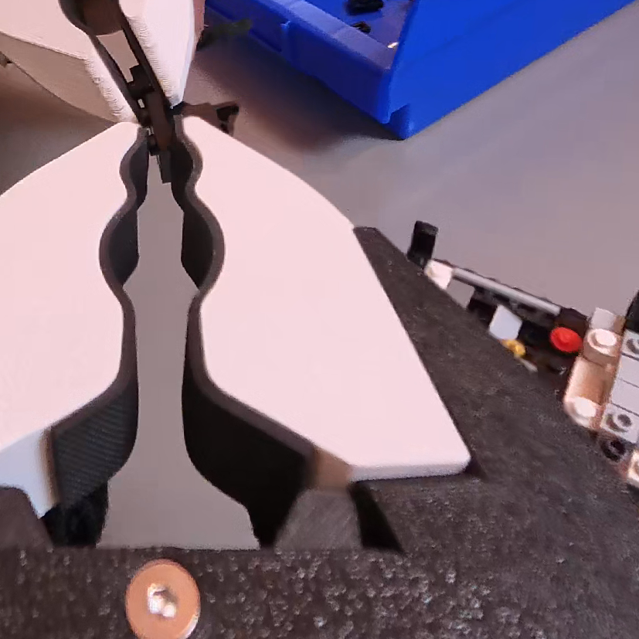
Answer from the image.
(1) Which has the lower depth value, the spot at (617, 112) or the spot at (290, 352)?
A. the spot at (617, 112)
B. the spot at (290, 352)
Solution: B
(2) Kindly provide the distance between the spot at (290, 352) and the spot at (8, 481).
A. 0.9 inches
B. 1.4 inches
Solution: B
(3) What is the distance between the camera and the spot at (8, 481)?
A. 1.2 inches
B. 0.6 inches
C. 5.3 inches
D. 2.5 inches
Solution: D
(4) Compare the depth of the spot at (7, 171) and the spot at (35, 494); which is closer to the camera?
A. the spot at (35, 494)
B. the spot at (7, 171)
Solution: A
